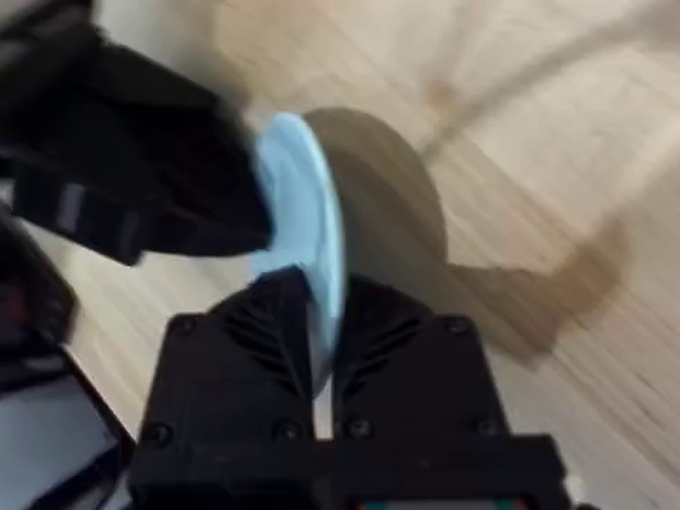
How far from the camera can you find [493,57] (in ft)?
0.578

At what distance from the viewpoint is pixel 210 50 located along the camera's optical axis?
0.788ft

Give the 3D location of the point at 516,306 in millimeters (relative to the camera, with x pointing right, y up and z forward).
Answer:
(67, -20, 200)

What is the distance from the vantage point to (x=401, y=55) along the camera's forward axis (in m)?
0.193

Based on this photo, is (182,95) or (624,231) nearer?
(624,231)

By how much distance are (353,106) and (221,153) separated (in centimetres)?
6.3

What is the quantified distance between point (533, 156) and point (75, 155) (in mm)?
158

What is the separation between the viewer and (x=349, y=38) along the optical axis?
0.202 m

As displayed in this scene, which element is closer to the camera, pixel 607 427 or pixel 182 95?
pixel 607 427

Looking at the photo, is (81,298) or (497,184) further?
(81,298)

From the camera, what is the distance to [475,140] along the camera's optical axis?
0.619 feet

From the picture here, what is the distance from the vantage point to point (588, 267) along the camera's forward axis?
181 millimetres

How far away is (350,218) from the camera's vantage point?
8.98 inches

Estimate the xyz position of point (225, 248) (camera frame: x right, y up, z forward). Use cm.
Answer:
(-4.9, 0.3, 21.9)

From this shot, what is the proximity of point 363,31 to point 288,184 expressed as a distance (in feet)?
0.218

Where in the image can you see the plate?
(305, 233)

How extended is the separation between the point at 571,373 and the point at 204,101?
0.189 m

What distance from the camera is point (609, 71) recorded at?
0.160 m
